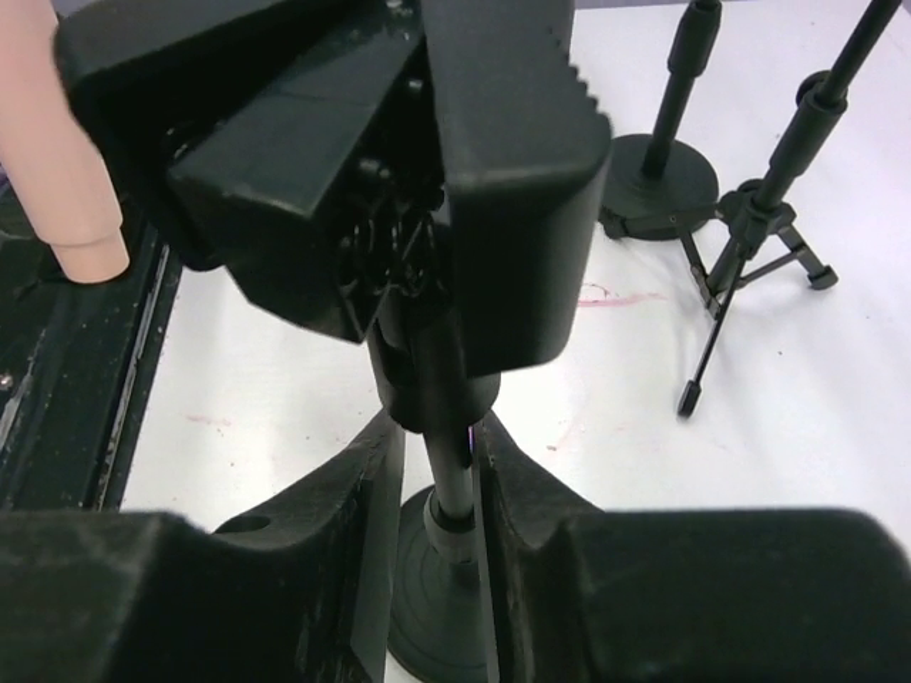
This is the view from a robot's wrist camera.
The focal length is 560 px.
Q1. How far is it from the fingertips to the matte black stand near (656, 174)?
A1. 36.2 cm

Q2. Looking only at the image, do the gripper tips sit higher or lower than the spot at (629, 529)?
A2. higher

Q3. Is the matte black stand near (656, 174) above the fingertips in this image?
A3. yes

